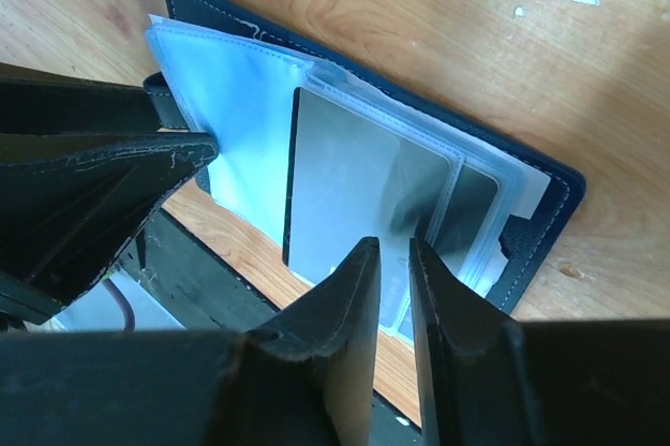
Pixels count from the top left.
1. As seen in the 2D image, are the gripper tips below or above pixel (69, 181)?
below
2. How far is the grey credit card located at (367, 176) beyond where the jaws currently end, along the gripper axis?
about 1.8 centimetres
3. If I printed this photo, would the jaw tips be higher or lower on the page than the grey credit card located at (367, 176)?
lower
